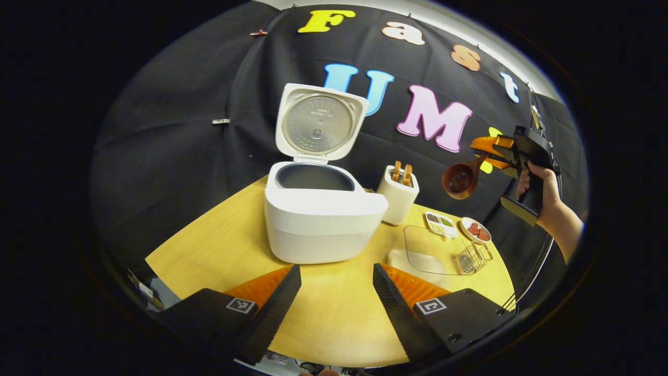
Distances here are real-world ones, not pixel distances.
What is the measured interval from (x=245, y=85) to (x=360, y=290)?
1.094 meters

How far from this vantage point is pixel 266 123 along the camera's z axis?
742 mm

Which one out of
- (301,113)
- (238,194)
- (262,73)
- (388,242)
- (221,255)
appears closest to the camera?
(221,255)

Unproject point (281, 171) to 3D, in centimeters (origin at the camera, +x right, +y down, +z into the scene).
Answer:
(-13.9, -5.9, 41.6)

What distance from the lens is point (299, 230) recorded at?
0.258 m

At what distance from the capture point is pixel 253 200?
51.8 cm

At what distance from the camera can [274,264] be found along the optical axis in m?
0.324

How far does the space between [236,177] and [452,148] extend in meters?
1.179

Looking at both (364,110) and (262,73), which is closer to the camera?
(364,110)

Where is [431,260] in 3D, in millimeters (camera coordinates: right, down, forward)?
(290, 234, 402)

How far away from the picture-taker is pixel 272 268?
0.313 meters

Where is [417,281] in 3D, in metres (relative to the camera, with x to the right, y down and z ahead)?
(0.064, 0.079, 0.100)

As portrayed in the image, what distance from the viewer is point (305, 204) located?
0.817 ft

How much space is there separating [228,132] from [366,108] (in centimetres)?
75.0

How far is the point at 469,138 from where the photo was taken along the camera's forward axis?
592 millimetres

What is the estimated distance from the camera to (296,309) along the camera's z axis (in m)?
0.234

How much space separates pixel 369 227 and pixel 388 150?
553 millimetres

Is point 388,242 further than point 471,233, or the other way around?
point 471,233

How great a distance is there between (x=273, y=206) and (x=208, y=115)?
78.5 centimetres

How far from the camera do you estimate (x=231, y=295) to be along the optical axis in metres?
0.076

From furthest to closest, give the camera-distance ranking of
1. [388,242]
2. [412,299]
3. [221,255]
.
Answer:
[388,242]
[221,255]
[412,299]

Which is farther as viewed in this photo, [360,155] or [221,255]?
[360,155]

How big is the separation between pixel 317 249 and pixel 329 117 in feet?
1.267
